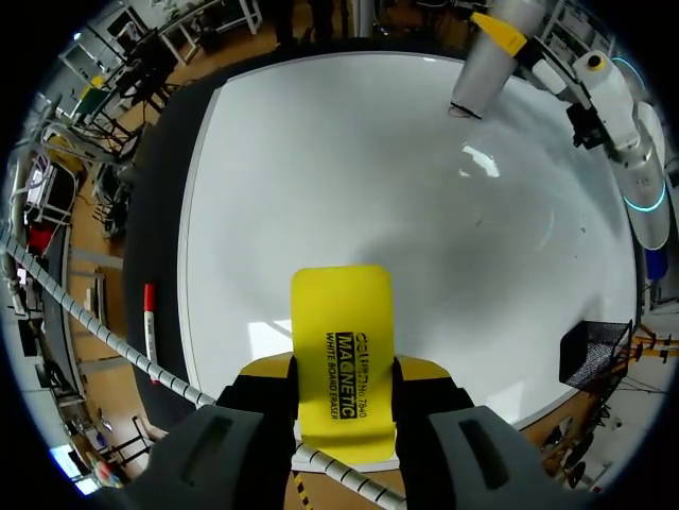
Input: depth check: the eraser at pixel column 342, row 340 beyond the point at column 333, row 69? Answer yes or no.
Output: no
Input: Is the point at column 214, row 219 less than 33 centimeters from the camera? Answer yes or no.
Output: yes
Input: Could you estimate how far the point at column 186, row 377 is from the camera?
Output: 20.0 centimeters
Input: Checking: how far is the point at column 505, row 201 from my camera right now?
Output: 20.2 centimeters
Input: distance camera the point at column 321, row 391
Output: 9.0 centimeters
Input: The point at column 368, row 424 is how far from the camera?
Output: 8.6 centimeters
